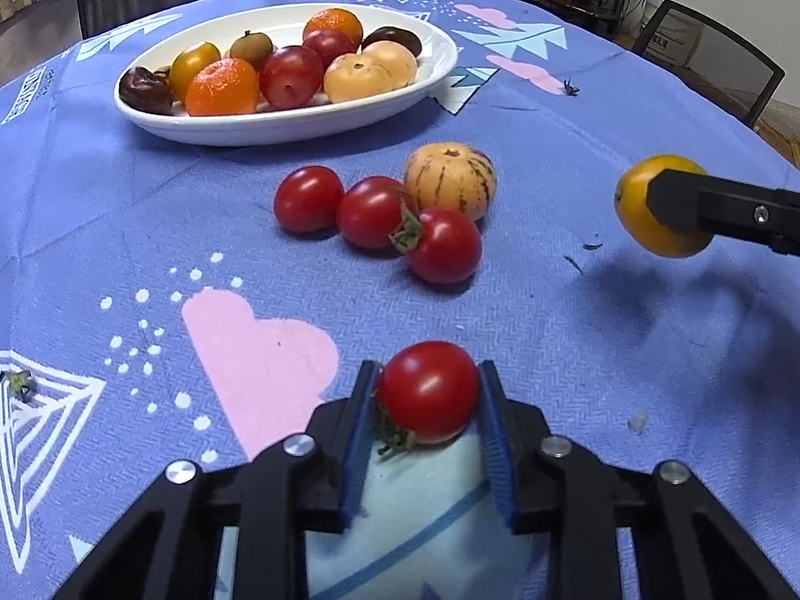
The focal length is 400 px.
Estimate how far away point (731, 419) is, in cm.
12.4
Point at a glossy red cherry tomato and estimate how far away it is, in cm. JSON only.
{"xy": [428, 393], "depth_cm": 10.3}
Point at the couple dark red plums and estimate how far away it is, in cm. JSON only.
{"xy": [290, 77], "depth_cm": 20.2}
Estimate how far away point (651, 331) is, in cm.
15.7
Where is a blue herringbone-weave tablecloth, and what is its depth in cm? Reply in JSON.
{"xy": [653, 377], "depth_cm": 14.1}
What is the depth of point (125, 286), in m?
0.14
